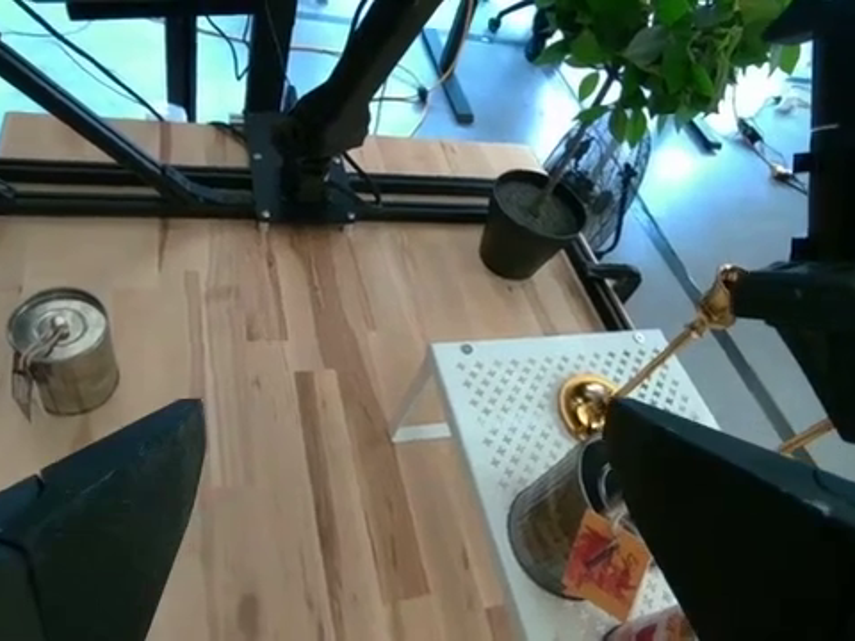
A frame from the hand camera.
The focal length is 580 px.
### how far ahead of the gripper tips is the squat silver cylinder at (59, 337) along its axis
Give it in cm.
33.6 cm.

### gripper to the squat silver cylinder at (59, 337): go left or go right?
Left.

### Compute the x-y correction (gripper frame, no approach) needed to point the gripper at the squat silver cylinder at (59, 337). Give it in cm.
Left 25.8 cm and down 12.0 cm.

